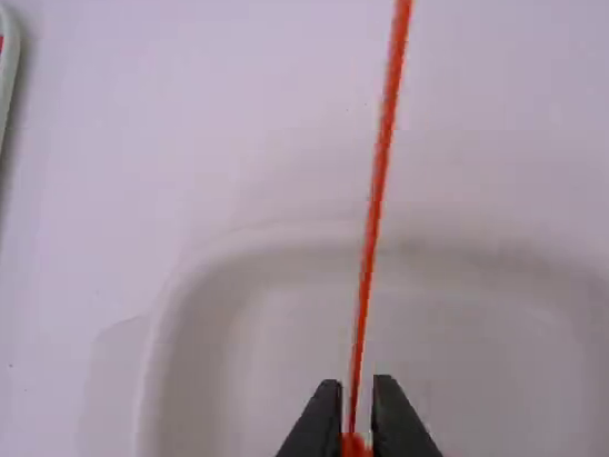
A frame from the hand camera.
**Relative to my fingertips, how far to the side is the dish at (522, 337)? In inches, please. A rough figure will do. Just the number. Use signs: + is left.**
-3

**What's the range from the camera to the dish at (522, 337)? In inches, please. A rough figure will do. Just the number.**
7

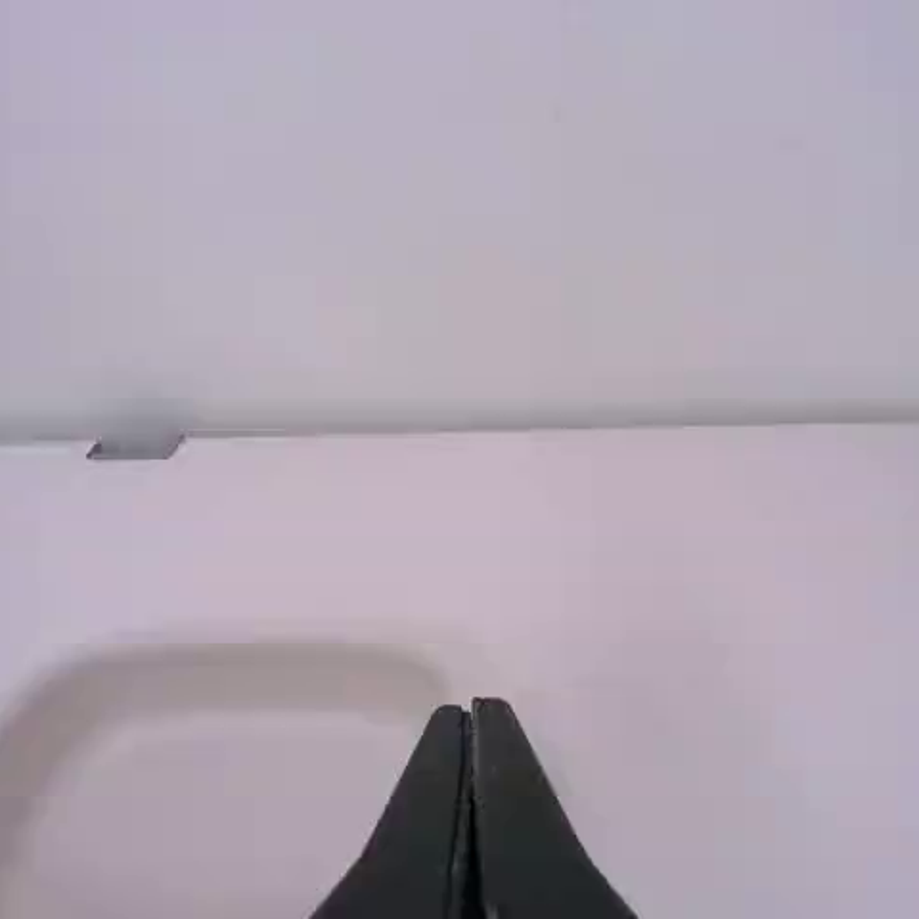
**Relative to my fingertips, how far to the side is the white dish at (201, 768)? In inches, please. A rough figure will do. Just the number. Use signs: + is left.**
5

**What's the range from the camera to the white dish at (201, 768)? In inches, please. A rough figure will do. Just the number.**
12

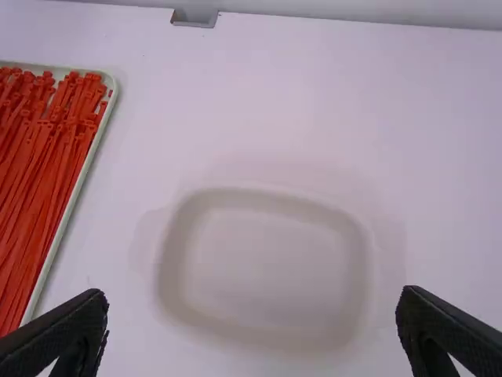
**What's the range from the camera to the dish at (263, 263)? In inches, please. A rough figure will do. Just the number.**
12

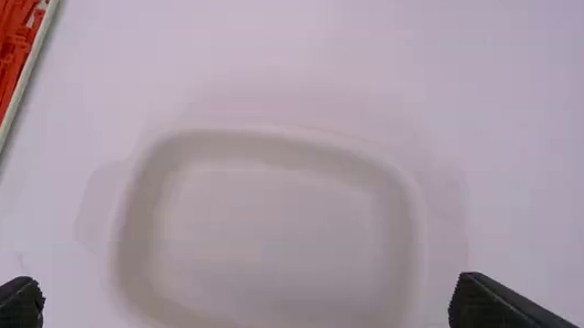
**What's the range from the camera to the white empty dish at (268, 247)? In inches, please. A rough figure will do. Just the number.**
12

